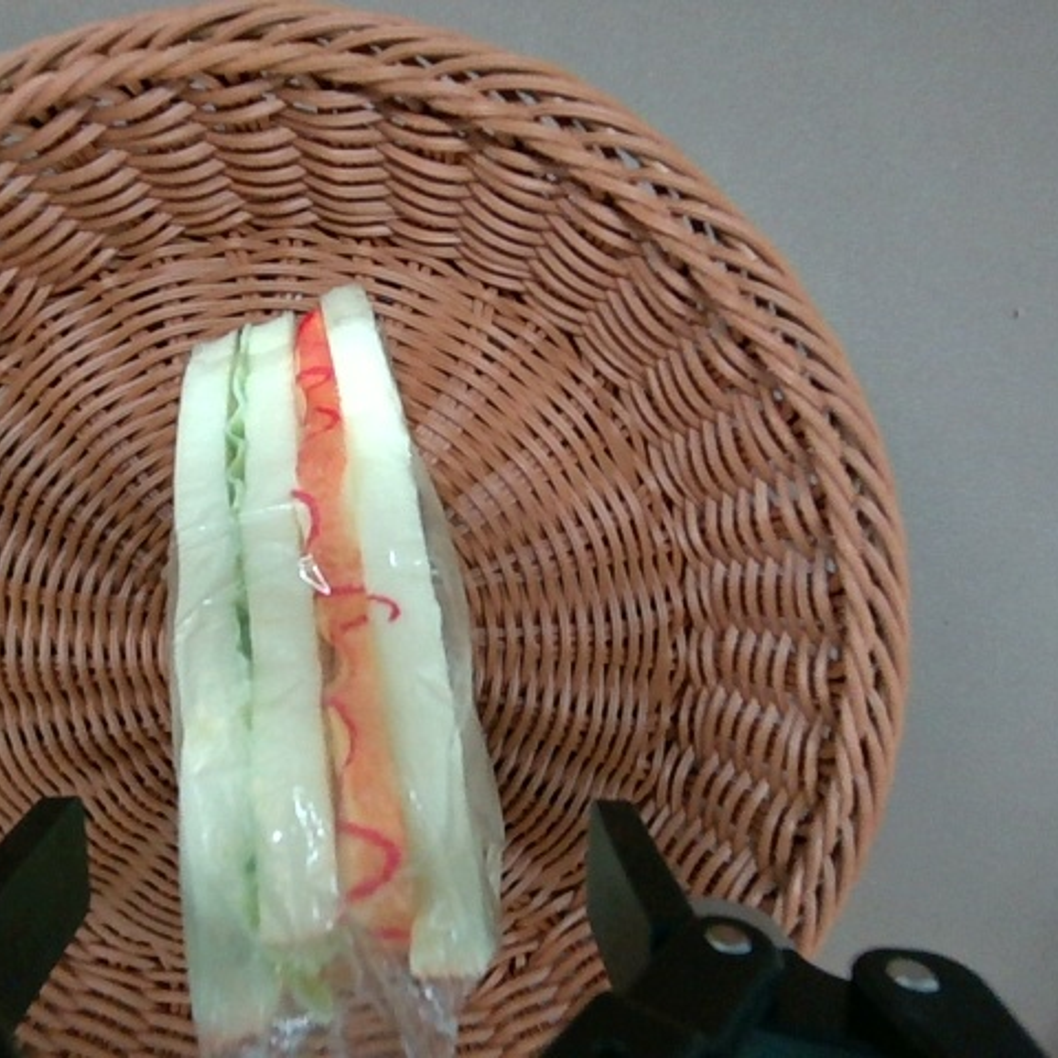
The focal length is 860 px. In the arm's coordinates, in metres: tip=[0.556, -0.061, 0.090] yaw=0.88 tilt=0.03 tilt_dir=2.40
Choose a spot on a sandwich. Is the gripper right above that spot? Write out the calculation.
Sandwich: at (325, 686)
Where the gripper would land: (343, 814)
Offset right in the picture ≈ -0.001 m
Offset up in the picture ≈ 0.031 m
Picture right, in the arm's axes = (cos(yaw), sin(yaw)) = (cos(0.88), sin(0.88)) = (0.637, 0.771)
Picture up, in the arm's axes = (-sin(yaw), cos(yaw)) = (-0.771, 0.637)
Move = offset right × picture right + offset up × picture up = -0.001 × (0.637, 0.771) + 0.031 × (-0.771, 0.637) = (-0.025, 0.019) m
Goal = tip + move = (0.556, -0.061) + (-0.025, 0.019) = (0.531, -0.042) m
Distance to move = √((-0.025)² + 0.019²) = 0.031 m
Lined up (within 0.02 m)? 0.031 ≥ 0.02, so no
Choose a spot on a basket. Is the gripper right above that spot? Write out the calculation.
Basket: at (688, 527)
Where the gripper would land: (343, 814)
Offset right in the picture ≈ 0.088 m
Offset up in the picture ≈ 0.046 m
Picture right, in the arm's axes = (cos(yaw), sin(yaw)) = (cos(0.88), sin(0.88)) = (0.637, 0.771)
Picture up, in the arm's axes = (-sin(yaw), cos(yaw)) = (-0.771, 0.637)
Move = offset right × picture right + offset up × picture up = 0.088 × (0.637, 0.771) + 0.046 × (-0.771, 0.637) = (0.021, 0.097) m
Goal = tip + move = (0.556, -0.061) + (0.021, 0.097) = (0.577, 0.036) m
Distance to move = √(0.021² + 0.097²) = 0.099 m
Lined up (within 0.02 m)? 0.099 ≥ 0.02, so no
